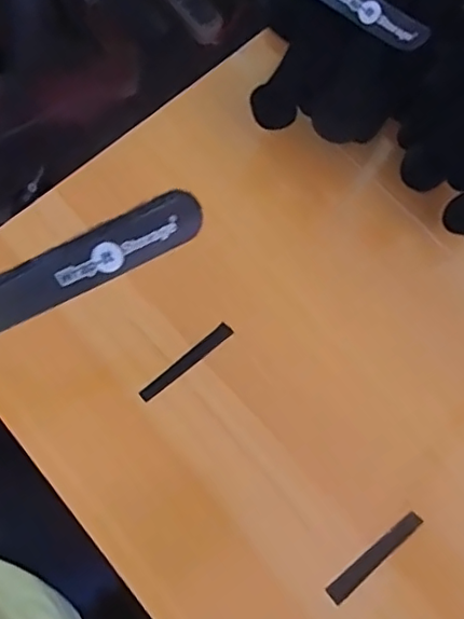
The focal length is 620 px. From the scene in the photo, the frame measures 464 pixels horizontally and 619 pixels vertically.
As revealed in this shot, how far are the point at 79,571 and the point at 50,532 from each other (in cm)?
3.6

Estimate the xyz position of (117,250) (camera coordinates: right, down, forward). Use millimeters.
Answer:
(-50, -26, 268)

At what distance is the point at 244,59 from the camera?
0.47 meters

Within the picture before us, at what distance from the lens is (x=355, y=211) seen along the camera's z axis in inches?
20.51

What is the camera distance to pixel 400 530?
0.39 m

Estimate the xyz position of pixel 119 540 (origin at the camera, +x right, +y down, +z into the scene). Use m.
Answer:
(-0.108, 0.219, 0.587)

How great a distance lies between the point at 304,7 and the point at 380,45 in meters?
0.06

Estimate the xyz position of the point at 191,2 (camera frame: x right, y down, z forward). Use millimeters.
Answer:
(-69, -516, 1040)

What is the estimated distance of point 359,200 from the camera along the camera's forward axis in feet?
1.69

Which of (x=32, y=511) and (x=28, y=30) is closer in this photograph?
(x=32, y=511)

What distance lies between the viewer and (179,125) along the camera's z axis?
0.47 m

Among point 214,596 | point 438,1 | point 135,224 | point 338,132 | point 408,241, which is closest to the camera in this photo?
point 135,224

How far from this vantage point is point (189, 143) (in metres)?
0.48

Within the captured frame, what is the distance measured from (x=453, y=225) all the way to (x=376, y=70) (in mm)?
113

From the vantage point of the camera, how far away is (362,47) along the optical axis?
1.346ft

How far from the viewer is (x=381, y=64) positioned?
0.41 meters

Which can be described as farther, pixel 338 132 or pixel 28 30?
pixel 28 30

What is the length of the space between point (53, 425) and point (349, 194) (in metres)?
0.33

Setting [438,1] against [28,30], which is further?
[28,30]

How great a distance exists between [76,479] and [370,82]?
16.66 inches

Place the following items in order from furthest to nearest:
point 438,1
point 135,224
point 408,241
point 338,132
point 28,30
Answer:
point 28,30, point 408,241, point 438,1, point 338,132, point 135,224

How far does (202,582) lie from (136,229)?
0.43 meters

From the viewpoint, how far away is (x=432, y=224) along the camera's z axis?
1.662 ft
